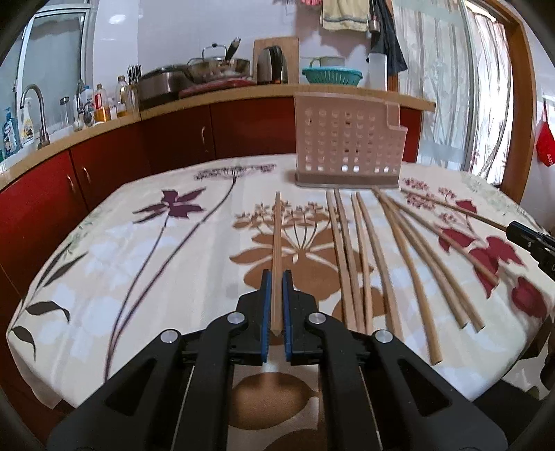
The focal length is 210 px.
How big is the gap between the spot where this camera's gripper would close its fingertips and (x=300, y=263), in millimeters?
65

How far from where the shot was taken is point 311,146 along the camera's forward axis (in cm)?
30.0

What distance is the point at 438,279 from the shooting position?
154 mm

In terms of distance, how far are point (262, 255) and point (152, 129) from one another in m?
0.85

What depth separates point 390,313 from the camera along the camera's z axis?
0.14m

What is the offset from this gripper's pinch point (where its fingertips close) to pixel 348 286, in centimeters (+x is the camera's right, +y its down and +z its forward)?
(5.8, 1.6, 3.1)

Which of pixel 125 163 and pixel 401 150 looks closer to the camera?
pixel 401 150

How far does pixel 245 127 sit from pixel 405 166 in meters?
0.52

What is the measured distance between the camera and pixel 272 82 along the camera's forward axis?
803 millimetres

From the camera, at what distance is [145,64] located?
1.02m

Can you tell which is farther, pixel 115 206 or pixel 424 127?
pixel 424 127

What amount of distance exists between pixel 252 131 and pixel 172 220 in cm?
52.1

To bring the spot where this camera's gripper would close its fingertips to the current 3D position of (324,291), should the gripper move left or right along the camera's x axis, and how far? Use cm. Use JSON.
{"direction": "right", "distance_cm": 3.8}

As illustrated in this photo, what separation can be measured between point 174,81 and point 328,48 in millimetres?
840

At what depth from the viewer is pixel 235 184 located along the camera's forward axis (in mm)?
357

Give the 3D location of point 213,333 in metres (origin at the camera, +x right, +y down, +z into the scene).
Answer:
(-0.021, 0.037, 0.063)

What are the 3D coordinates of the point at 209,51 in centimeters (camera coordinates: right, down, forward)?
(-29.0, -74.4, 66.6)

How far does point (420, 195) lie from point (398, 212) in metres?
0.10

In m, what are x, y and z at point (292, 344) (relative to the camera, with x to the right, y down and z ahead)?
(0.005, 0.040, 0.063)

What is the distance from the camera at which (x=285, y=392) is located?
0.318 feet

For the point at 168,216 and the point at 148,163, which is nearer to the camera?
the point at 168,216

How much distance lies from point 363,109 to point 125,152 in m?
0.85

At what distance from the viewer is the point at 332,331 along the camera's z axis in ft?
0.21

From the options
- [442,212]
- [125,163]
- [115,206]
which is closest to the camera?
[442,212]

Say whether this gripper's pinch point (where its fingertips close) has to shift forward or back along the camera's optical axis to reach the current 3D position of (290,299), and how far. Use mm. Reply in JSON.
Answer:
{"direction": "back", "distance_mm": 41}

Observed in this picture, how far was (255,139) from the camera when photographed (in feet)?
2.28

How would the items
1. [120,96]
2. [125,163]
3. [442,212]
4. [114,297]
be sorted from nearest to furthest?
[114,297], [442,212], [125,163], [120,96]
